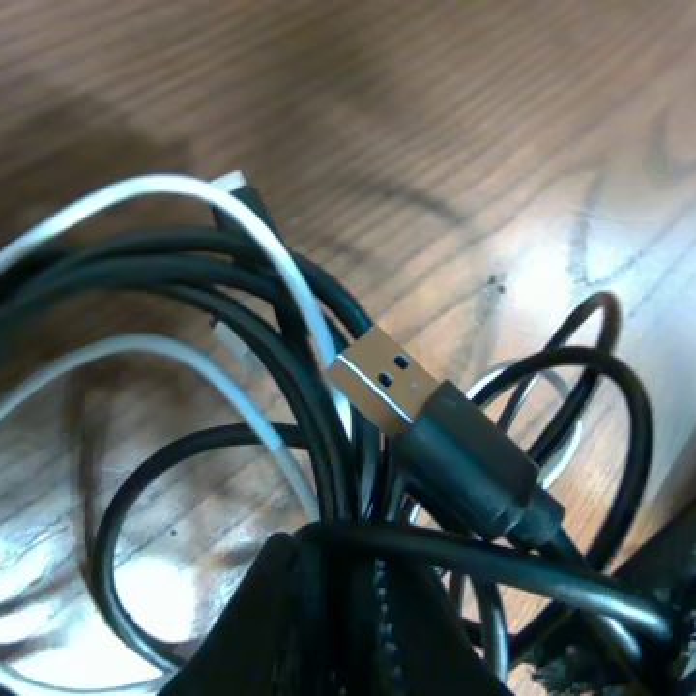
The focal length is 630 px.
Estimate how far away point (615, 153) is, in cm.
28.8
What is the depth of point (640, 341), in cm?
30.9
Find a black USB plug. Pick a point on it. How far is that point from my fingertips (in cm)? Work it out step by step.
Where the fingertips would meet: at (330, 571), depth ≈ 9.5 cm
Black USB plug: at (463, 463), depth ≈ 9.1 cm
Forward = object depth − fingertip depth = 9.1 − 9.5 = -0.4 cm
Right of the fingertips ≈ 1.9 cm
Down from the fingertips ≈ -1.7 cm
Distance = √(forward² + right² + down²) = √((-0.4)² + 1.9² + (-1.7)²) = 2.6 cm
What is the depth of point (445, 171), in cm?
21.5
